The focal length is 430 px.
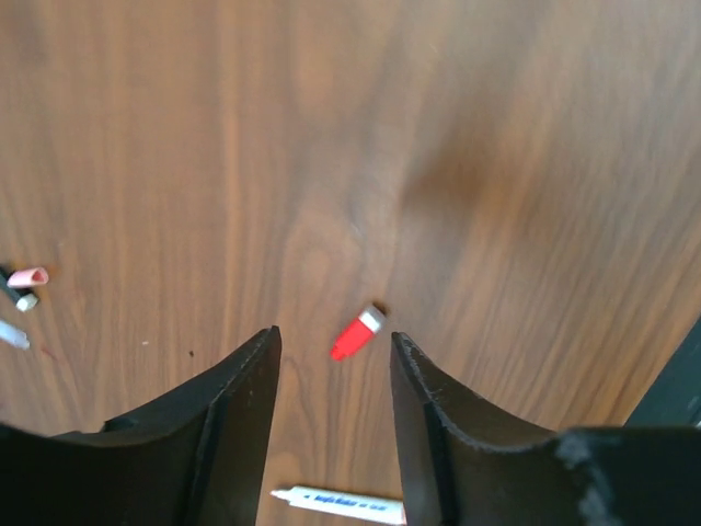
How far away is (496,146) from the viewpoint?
179 millimetres

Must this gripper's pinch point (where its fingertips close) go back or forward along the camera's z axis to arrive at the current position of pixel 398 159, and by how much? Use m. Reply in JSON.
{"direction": "forward", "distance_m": 0.047}

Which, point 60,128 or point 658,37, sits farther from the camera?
point 60,128

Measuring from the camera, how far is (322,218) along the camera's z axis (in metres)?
0.222

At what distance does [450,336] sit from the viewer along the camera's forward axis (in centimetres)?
22.4

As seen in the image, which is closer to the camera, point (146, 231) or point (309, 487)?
point (146, 231)

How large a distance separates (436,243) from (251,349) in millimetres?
116

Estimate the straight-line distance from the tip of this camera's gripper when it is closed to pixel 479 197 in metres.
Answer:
0.093

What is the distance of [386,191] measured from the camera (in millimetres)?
204

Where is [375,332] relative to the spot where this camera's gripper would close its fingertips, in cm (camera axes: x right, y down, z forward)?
(1.8, 1.1, 8.0)

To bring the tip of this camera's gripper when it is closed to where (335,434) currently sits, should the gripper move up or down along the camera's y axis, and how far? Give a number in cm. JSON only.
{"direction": "down", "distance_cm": 8.8}

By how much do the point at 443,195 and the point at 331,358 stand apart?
0.121m

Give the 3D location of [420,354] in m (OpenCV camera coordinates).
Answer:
(0.016, 0.023, 0.112)

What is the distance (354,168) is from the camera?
20.5 cm

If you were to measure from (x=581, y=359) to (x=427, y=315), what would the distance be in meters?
0.076

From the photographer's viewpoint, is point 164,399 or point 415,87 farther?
point 415,87

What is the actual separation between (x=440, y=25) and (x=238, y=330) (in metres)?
0.206

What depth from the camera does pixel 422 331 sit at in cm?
22.8

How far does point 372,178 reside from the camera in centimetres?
20.3

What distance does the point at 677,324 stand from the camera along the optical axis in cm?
18.3

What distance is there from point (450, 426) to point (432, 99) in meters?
0.149

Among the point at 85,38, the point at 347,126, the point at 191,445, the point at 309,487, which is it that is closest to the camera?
the point at 191,445

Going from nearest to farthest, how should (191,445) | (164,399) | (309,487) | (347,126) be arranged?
1. (191,445)
2. (164,399)
3. (347,126)
4. (309,487)

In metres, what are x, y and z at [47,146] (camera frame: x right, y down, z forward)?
(-0.197, -0.076, 0.268)

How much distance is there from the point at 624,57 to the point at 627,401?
0.507ft

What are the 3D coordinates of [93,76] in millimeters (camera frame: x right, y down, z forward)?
(-146, -106, 234)

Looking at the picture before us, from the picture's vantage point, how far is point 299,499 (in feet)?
1.039
